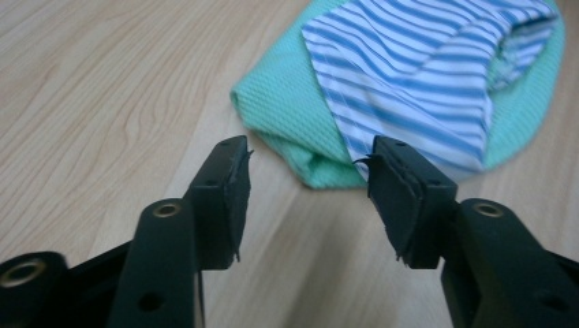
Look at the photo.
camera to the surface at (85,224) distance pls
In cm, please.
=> Close to 13.4 centimetres.
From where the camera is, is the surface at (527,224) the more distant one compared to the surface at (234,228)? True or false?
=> True.
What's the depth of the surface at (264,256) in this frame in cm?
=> The depth is 12.3 centimetres.
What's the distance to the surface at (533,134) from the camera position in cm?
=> The camera is 14.0 centimetres from the surface at (533,134).
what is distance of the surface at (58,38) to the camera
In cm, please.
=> Roughly 18.9 centimetres.
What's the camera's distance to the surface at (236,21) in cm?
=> It's roughly 18.6 centimetres from the lens.
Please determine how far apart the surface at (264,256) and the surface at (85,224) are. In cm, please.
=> Estimated: 8.4 centimetres.
